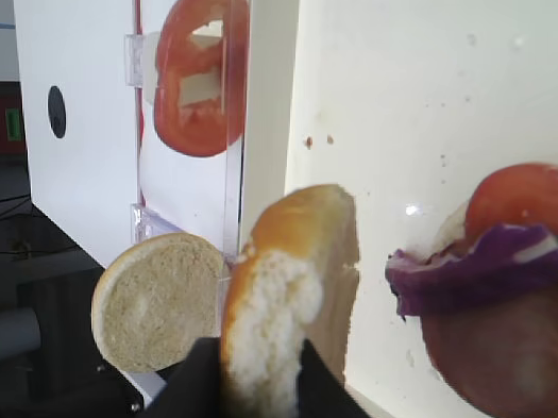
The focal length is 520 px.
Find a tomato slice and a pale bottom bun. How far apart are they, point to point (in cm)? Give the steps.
Tomato slice: at (197, 129), depth: about 29.1 cm
Pale bottom bun: at (154, 300), depth: about 31.6 cm
Difference across the image: about 10.3 cm
Depth difference = 31.6 - 29.1 = 2.5 cm
Total distance = sqrt(difference across the image^2 + depth difference^2) = sqrt(10.3^2 + 2.5^2) = 10.6 cm
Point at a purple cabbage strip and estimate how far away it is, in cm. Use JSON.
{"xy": [513, 260], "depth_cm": 15.2}
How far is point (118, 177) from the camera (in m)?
0.481
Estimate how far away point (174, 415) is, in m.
0.084
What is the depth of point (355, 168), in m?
0.248
